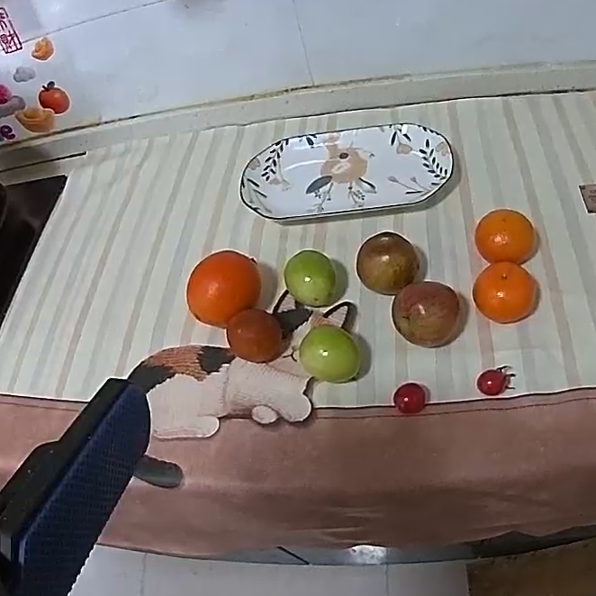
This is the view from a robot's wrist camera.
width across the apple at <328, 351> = 59 mm
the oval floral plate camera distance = 736 mm
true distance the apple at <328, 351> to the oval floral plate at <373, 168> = 294 mm
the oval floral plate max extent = 282 mm
